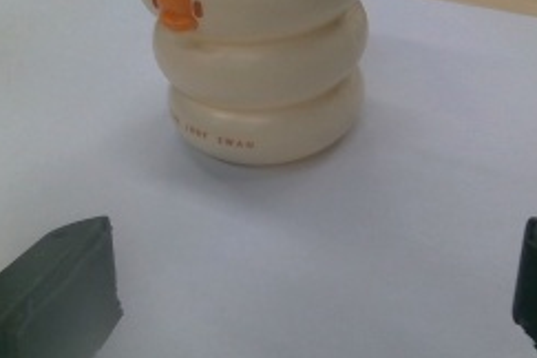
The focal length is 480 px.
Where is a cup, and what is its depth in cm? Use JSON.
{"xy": [259, 54], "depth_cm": 19.3}
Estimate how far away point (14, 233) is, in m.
0.22
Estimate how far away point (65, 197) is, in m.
0.23
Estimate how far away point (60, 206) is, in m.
0.23
